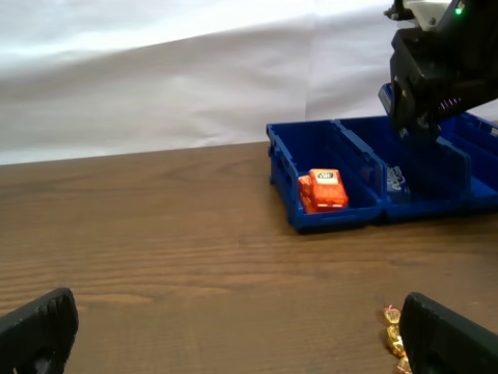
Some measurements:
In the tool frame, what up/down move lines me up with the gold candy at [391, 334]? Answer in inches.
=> down: 6.0 in
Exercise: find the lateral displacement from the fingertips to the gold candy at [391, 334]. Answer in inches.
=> right: 4.8 in
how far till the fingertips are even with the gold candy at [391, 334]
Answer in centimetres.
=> 12.7 cm
